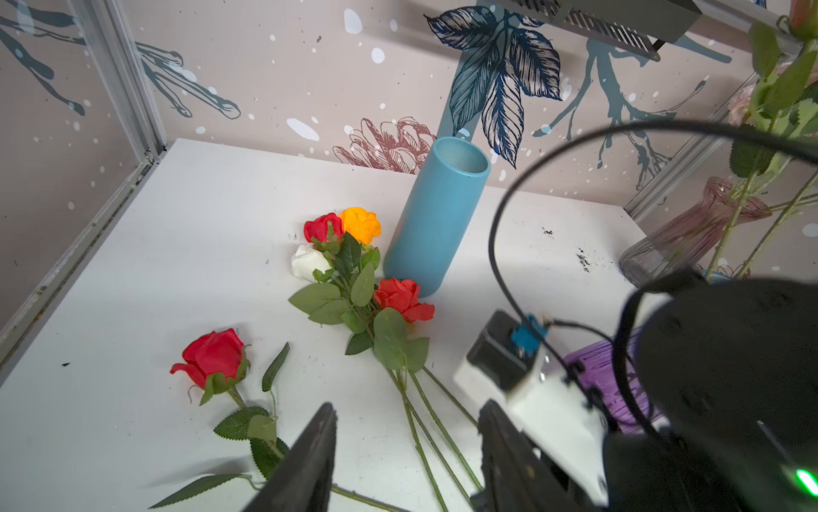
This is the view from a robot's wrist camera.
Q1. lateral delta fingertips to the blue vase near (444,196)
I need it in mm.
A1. 46 right

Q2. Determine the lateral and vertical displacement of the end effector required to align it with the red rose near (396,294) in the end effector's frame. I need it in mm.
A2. 10 left / 130 down

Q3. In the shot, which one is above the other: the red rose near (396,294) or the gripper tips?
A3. the red rose near (396,294)

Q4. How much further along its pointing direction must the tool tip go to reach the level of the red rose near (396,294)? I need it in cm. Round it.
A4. 25

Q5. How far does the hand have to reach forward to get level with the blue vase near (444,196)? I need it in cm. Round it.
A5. 25

